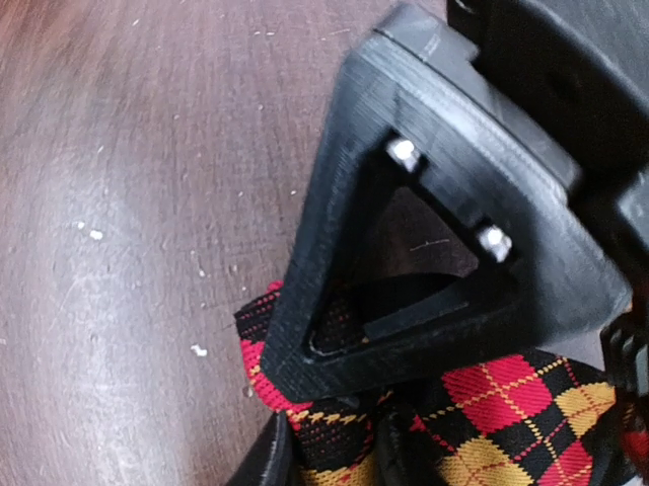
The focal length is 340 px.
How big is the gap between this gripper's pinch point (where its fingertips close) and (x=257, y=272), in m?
0.052

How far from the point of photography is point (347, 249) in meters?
0.069

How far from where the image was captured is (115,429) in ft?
0.261

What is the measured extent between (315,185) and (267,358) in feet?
0.147

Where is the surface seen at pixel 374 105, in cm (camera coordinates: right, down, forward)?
(0.7, -2.2, 5.2)

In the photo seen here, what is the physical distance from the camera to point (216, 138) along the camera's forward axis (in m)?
0.114

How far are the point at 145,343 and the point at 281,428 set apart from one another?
0.158ft

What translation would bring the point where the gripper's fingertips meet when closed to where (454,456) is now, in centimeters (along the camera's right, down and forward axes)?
(4.3, 2.2, 0.8)

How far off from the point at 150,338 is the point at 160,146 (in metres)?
0.065

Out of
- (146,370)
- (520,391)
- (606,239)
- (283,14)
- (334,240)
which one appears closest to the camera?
(606,239)

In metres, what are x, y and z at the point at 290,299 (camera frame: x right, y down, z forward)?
(-0.008, 0.013, 0.073)

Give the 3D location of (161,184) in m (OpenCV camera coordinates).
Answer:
(-0.056, -0.019, 0.104)

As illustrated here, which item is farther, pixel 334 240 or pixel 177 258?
pixel 177 258

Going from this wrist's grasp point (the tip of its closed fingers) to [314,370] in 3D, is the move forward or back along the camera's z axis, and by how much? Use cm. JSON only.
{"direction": "back", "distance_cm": 1.8}

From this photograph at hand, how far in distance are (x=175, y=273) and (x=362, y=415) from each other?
6.8 cm

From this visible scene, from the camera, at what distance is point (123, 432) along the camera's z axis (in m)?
0.080

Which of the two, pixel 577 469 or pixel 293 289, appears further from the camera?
pixel 577 469

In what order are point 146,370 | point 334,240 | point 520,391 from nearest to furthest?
point 334,240
point 146,370
point 520,391

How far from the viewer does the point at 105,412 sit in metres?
0.080

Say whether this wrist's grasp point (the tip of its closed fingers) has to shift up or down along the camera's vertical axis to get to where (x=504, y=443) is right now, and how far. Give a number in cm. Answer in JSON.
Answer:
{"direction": "down", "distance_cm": 2.5}

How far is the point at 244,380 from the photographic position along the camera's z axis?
9.5cm

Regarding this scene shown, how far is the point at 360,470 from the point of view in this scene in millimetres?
77

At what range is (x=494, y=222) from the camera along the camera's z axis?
49 mm

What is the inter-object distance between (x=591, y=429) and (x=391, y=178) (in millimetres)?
160

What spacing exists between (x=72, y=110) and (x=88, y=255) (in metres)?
0.060

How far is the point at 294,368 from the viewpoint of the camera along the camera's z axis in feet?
0.252

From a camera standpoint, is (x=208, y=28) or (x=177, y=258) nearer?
(x=177, y=258)
